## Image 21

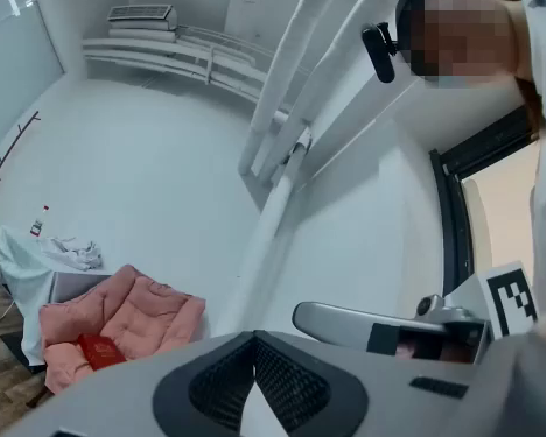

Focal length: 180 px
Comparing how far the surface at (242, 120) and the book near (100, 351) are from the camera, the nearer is the book near (100, 351).
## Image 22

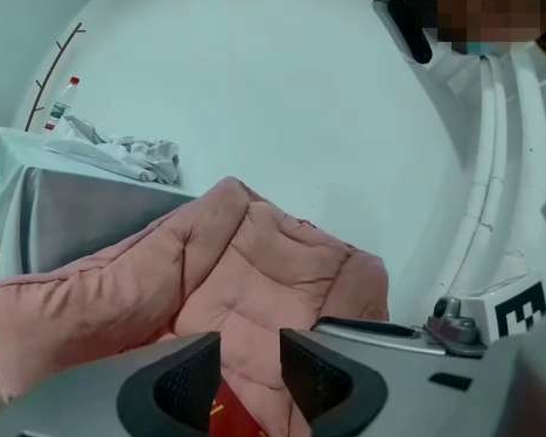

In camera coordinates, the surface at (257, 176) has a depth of 69 cm.
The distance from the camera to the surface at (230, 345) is 36 cm.
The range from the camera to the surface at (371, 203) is 69 cm.
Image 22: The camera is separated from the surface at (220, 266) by 47 cm.
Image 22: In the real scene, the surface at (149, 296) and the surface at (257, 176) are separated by 56 cm, point to point.
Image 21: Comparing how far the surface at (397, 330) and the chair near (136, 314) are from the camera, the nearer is the surface at (397, 330).
